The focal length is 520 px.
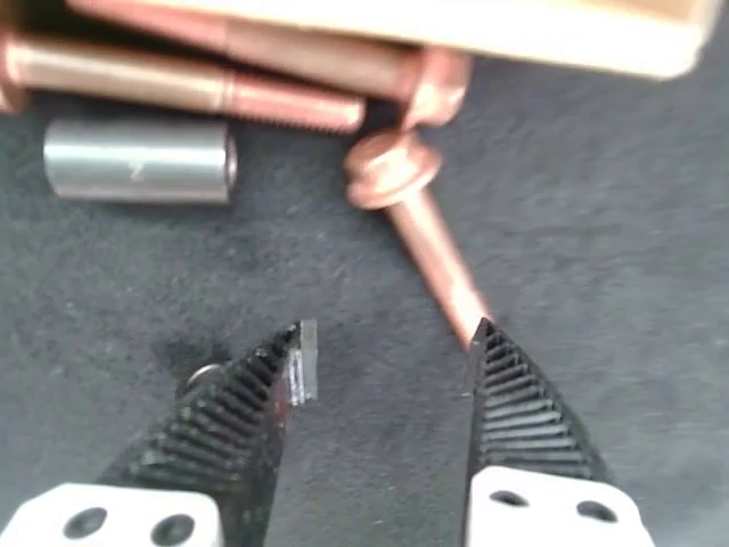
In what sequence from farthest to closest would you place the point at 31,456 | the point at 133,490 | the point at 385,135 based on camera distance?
1. the point at 31,456
2. the point at 385,135
3. the point at 133,490

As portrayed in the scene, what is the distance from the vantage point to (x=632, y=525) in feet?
0.23

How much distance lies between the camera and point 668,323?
0.14 metres

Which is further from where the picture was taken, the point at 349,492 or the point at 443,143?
the point at 349,492

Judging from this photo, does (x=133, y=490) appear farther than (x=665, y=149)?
No

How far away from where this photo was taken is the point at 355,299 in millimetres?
136

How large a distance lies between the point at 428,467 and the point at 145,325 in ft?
0.32

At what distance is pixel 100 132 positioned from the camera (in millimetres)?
108

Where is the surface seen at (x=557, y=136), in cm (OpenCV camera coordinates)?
(4.8, -3.0, 12.1)

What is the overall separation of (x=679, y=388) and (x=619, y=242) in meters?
0.06

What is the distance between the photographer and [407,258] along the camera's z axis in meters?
0.13

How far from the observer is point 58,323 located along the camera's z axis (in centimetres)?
13.9

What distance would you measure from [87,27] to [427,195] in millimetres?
81

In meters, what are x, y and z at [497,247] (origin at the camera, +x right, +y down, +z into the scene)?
(0.037, -0.005, 0.133)

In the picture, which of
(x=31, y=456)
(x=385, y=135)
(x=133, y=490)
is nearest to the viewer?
(x=133, y=490)

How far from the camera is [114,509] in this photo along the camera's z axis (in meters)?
0.07

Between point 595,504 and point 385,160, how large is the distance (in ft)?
0.24

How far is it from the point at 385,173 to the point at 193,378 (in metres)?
0.08

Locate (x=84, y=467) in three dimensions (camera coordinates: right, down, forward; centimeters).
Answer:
(-8.4, 6.3, 16.2)

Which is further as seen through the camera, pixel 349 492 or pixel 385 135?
pixel 349 492

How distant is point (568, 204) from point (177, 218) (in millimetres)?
96

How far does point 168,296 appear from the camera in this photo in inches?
5.36

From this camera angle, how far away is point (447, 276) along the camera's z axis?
13.1cm
